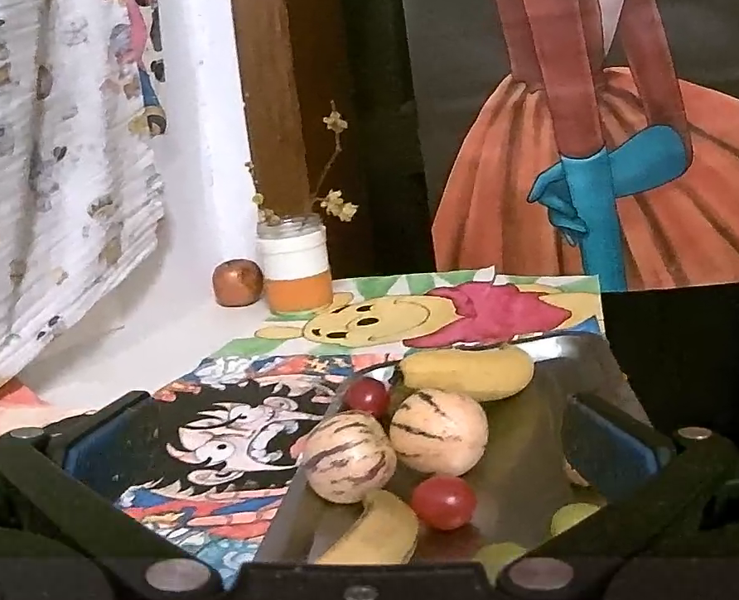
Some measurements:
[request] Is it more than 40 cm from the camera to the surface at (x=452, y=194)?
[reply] Yes.
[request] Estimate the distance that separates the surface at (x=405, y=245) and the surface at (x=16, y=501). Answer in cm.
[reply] 94.4 cm.
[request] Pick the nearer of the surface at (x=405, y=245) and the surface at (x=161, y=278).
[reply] The surface at (x=161, y=278).
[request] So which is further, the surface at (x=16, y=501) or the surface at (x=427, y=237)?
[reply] The surface at (x=427, y=237).
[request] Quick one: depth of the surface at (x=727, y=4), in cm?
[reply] 73.1 cm.
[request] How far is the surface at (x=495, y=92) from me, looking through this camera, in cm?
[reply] 88.4 cm.
